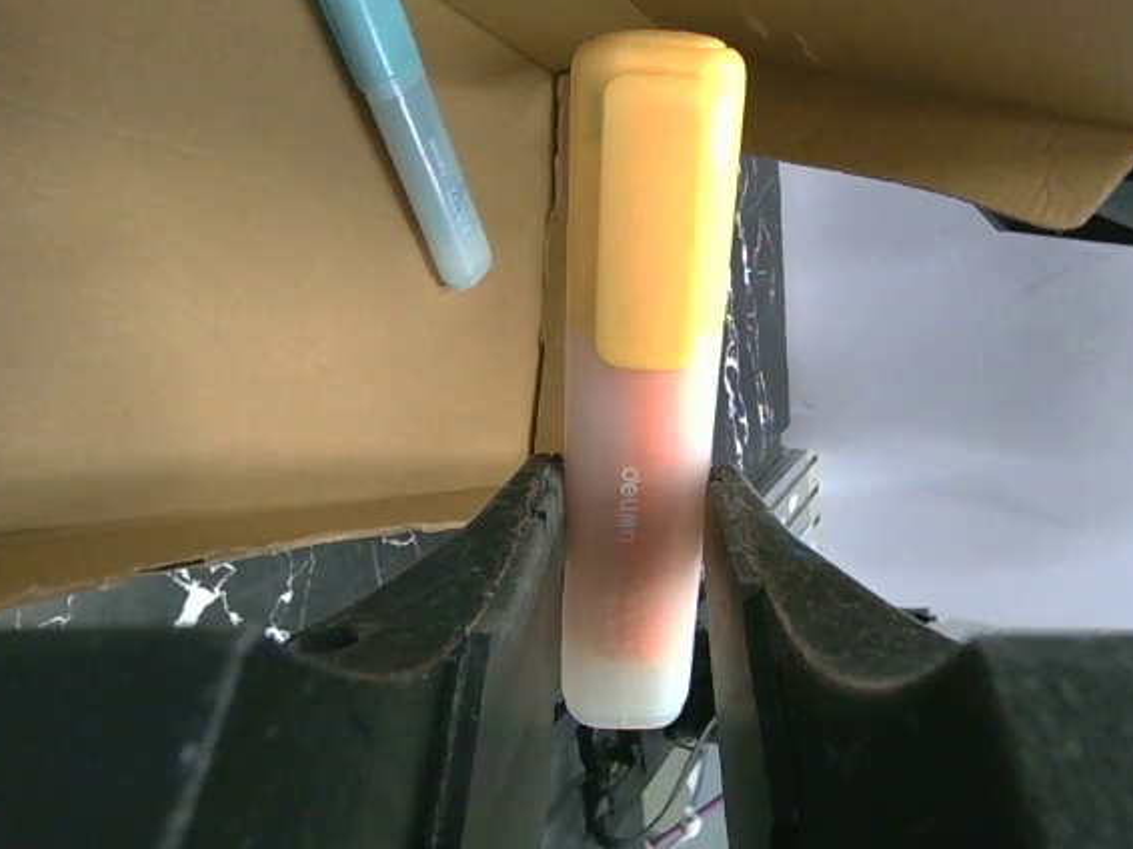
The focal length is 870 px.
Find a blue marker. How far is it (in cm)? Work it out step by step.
Location: (401, 109)
Edges: (375, 123), (435, 101)
Size in the image = sqrt((435 - 375)^2 + (123 - 101)^2) = 64 px
Actual size: about 2.1 cm
Depth = focal length * actual size / size in the image = 870 * 2.1 / 64 = 28.5 cm
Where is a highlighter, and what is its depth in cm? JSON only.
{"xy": [651, 289], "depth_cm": 12.1}
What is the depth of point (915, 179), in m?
0.28
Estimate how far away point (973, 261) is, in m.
0.65
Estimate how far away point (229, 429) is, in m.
0.24
